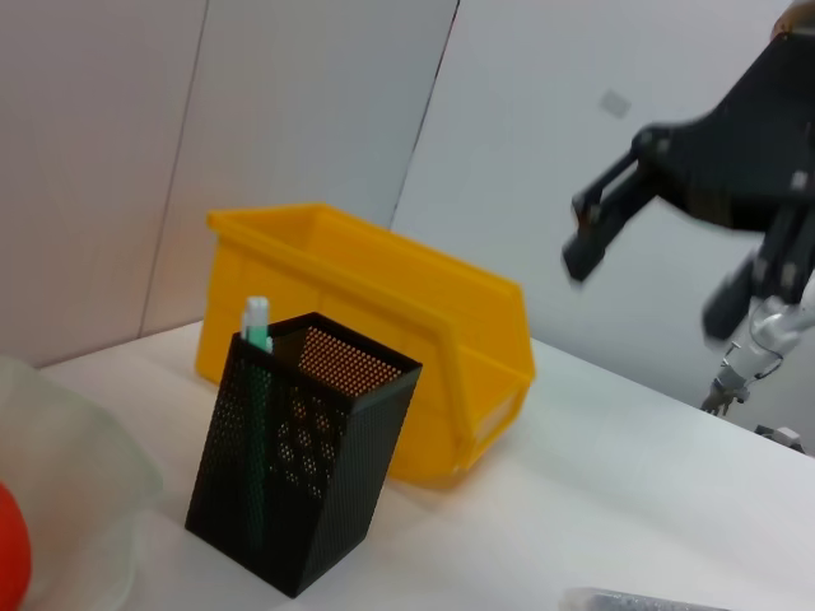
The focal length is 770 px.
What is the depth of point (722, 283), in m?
0.818
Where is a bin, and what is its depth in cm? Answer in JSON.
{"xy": [377, 264], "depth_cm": 60.2}
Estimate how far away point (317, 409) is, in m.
0.348
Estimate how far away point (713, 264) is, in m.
0.817
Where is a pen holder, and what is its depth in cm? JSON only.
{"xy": [310, 414], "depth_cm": 35.0}
